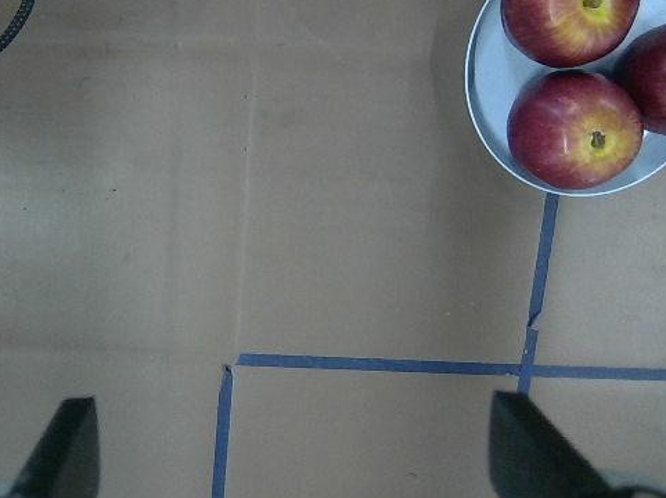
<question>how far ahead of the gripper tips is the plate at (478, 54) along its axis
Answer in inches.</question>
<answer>12.1 in</answer>
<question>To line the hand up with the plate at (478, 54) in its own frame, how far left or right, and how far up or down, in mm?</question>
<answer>155 mm to the right, then 119 mm up</answer>
